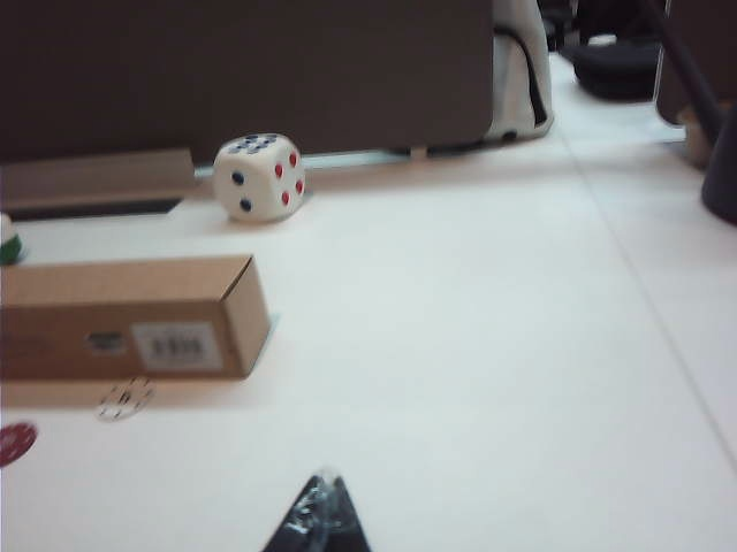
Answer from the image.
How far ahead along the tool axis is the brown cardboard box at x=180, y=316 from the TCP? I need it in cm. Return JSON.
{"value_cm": 22.3}
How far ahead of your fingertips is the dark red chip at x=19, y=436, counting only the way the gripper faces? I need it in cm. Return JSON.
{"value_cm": 17.6}
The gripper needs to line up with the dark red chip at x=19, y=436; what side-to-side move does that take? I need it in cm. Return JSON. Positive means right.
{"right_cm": -23.4}
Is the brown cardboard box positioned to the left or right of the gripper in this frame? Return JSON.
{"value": "left"}
